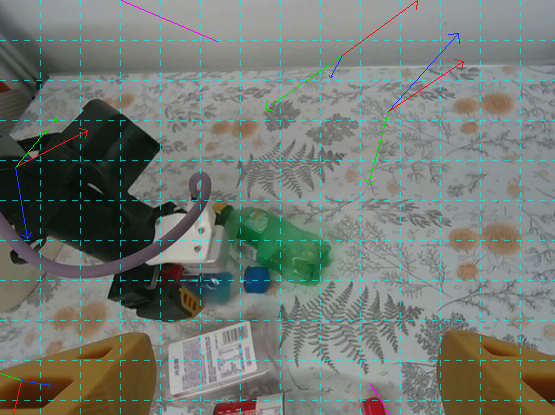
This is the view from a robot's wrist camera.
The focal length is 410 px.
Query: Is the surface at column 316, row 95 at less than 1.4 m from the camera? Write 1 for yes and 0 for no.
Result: 1
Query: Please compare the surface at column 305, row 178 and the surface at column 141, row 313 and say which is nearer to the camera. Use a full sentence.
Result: Of the two, the surface at column 305, row 178 and the surface at column 141, row 313, the one nearest the camera is the surface at column 141, row 313.
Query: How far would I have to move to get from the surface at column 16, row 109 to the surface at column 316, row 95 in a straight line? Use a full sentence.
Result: The actual distance between the surface at column 16, row 109 and the surface at column 316, row 95 is close to 0.658 m.
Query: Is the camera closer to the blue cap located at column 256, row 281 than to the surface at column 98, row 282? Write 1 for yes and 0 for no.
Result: 1
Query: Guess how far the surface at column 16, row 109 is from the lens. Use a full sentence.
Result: The surface at column 16, row 109 sits 0.876 m from the camera.
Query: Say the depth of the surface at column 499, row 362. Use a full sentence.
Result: The distance from the camera to the surface at column 499, row 362 is 0.073 m.
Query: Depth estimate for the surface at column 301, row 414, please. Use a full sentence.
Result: The surface at column 301, row 414 lies at roughly 0.386 m from the camera.
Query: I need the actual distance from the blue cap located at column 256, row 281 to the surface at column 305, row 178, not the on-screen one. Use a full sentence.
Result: The actual distance between the blue cap located at column 256, row 281 and the surface at column 305, row 178 is close to 0.166 m.
